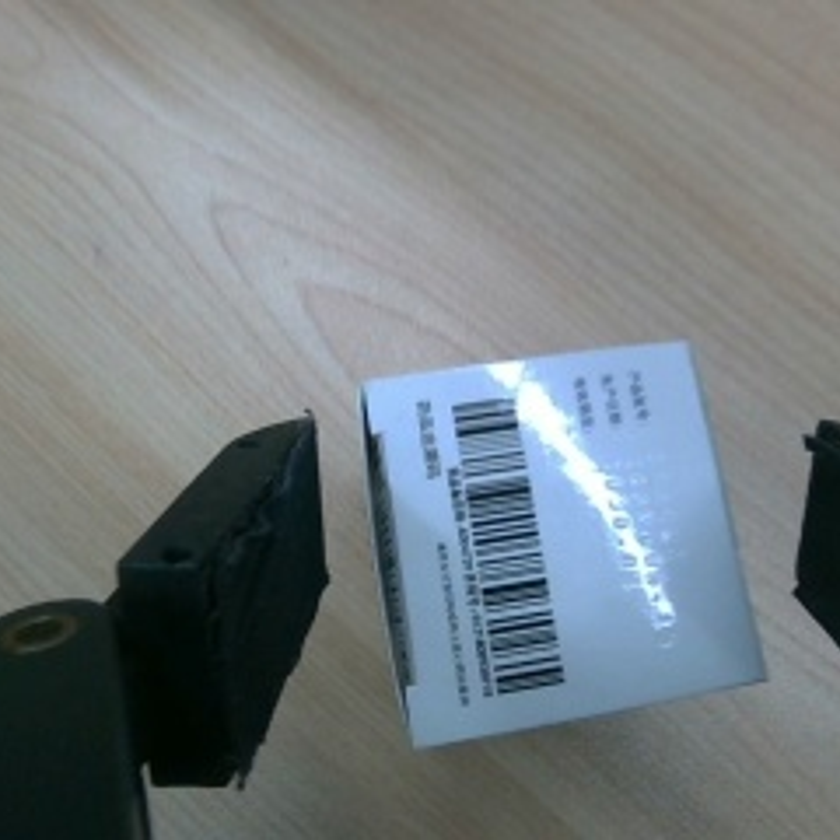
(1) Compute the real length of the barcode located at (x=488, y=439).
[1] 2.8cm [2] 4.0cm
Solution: [2] 4.0cm
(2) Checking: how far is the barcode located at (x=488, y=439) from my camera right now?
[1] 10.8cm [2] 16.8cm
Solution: [1] 10.8cm
